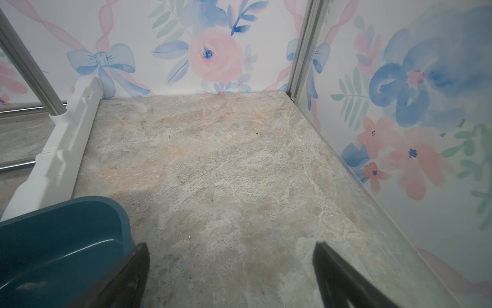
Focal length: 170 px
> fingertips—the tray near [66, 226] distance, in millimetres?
199
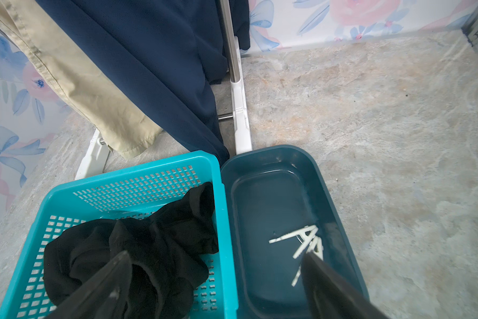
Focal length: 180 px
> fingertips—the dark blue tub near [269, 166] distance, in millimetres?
276
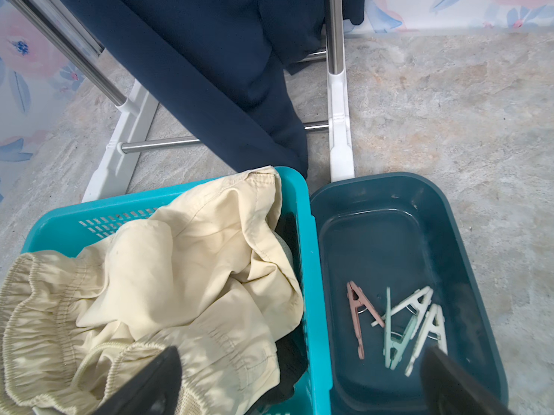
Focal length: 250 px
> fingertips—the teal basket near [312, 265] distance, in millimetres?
142
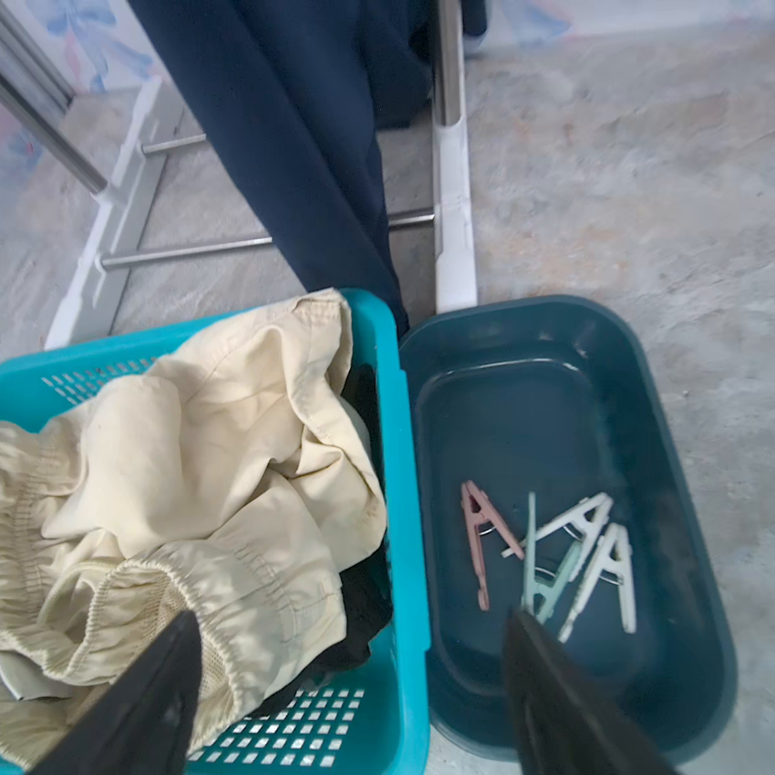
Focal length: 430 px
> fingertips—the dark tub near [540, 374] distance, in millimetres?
293
